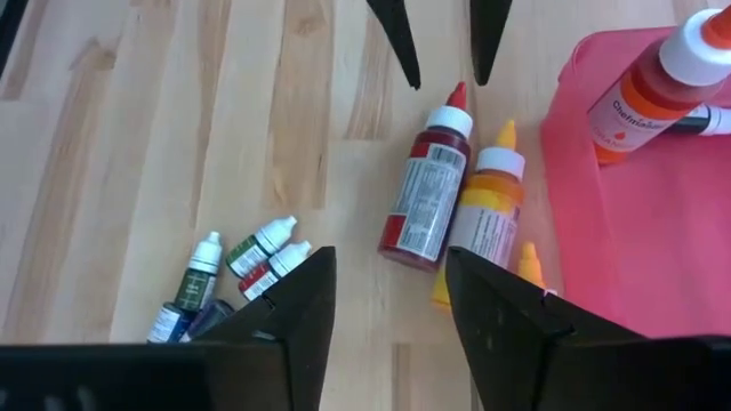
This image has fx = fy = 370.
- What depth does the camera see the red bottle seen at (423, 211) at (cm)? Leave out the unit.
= 20
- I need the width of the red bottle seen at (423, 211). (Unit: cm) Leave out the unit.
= 3
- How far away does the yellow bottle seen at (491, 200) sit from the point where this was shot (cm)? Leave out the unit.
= 20
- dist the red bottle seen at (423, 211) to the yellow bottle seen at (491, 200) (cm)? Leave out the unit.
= 4
